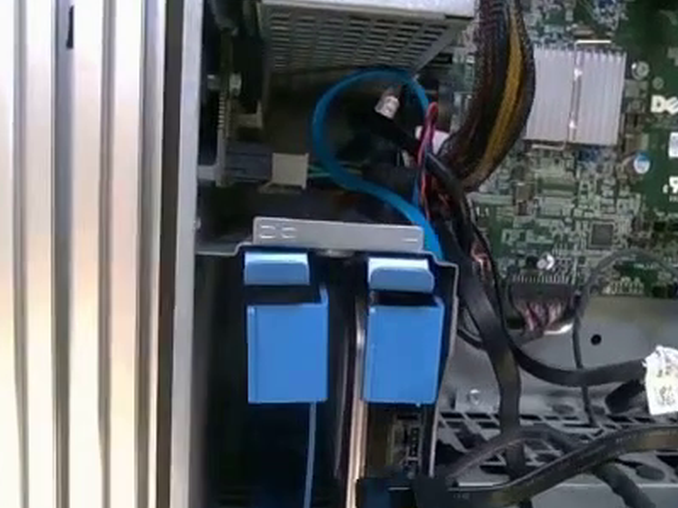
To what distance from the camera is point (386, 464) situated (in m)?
0.18

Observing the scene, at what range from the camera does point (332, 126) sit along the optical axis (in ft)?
0.86

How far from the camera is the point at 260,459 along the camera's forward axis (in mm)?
281

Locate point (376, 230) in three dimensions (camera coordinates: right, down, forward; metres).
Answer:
(0.010, -0.006, 0.175)

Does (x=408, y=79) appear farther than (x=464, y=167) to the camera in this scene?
No

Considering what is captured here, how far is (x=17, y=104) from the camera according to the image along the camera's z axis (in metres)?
0.31

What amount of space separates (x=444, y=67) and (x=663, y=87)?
107mm

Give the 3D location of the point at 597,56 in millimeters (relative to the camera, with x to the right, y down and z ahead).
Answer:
(115, -87, 302)

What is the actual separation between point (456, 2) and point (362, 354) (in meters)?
0.09

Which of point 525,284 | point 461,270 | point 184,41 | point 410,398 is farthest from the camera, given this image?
point 525,284

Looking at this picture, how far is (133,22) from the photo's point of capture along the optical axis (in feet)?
1.04

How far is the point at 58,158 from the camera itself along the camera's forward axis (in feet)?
1.04

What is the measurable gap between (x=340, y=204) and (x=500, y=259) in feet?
0.39

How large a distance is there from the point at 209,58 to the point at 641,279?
0.24m

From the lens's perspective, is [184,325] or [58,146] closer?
[184,325]

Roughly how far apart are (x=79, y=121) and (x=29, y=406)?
140mm

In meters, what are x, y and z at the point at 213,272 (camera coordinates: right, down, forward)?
(-0.034, 0.005, 0.185)

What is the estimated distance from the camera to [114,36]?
316 mm

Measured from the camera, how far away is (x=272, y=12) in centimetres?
16.6

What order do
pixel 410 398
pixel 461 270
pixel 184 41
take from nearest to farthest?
pixel 184 41 < pixel 410 398 < pixel 461 270

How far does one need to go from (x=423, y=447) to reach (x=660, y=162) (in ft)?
0.69

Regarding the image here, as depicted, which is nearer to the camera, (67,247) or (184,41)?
(184,41)

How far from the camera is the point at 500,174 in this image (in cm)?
31.3
